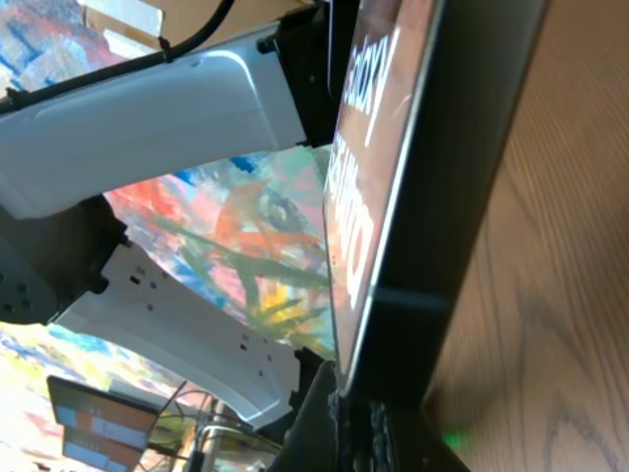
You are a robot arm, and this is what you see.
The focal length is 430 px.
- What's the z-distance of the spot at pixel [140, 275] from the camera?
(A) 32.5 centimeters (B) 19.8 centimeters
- A
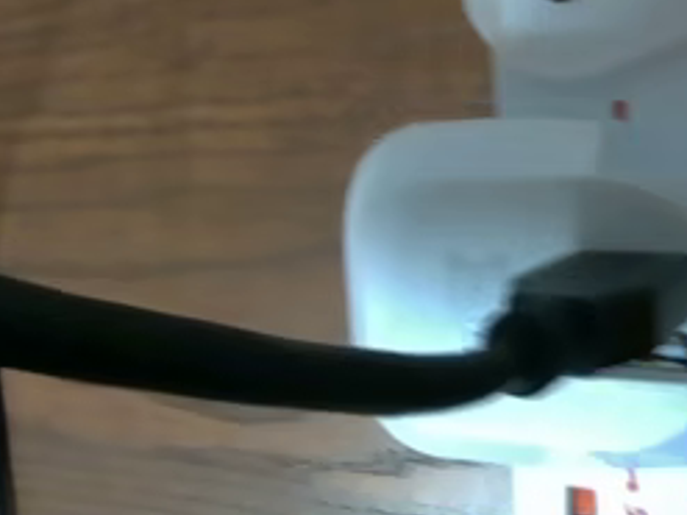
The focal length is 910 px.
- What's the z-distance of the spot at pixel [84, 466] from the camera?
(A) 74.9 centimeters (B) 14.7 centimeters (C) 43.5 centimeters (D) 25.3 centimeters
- D
